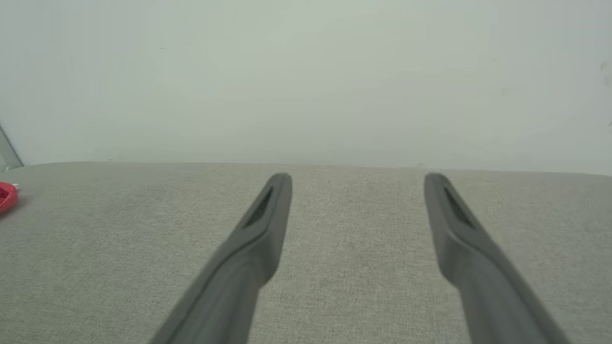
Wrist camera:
Q1. For this image, determine the depth of pixel <131, 301>. In cm, please. A rough figure will do. Digits only.
A1. 32

Q2. Is the gap between the camera and pixel <356, 207> smaller than 30 centimetres?
A2. no

Q3. Please tell me the depth of pixel <208, 73> as seen from the camera. In cm, please. A rough figure will do. Digits only.
A3. 68

Q4. From the viewpoint of this shot, is pixel <388, 1> under 20 centimetres away?
A4. no

Q5. Along the viewing direction, how far away is pixel <279, 218> in cm? A rough figure will do. Digits only.
A5. 9

Q6. Which one's nearer, pixel <235, 206> or pixel <236, 92>?
A6. pixel <235, 206>

